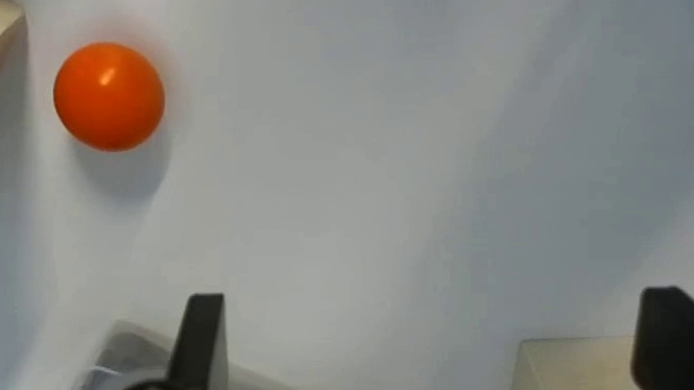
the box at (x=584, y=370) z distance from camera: 47.6 centimetres
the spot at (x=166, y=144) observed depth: 41.5 centimetres
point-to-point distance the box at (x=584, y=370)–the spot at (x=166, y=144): 28.6 centimetres
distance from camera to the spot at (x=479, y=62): 40.6 centimetres
